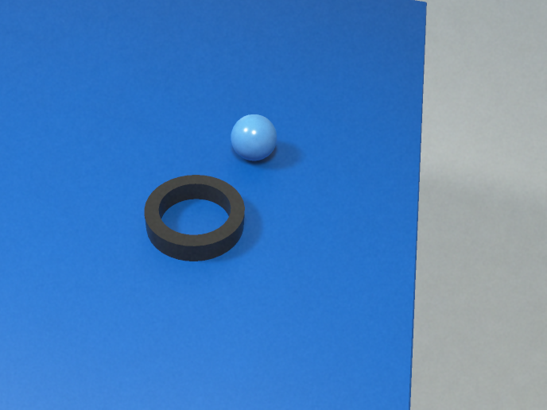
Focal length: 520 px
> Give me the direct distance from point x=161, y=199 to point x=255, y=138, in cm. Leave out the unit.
13.4
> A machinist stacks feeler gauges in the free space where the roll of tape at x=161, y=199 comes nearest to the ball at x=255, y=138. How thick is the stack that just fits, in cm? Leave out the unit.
5.5
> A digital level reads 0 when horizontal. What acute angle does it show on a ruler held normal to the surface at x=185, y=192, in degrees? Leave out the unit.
0
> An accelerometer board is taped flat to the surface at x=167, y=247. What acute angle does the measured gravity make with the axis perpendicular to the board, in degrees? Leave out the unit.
90
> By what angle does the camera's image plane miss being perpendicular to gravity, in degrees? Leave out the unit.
45
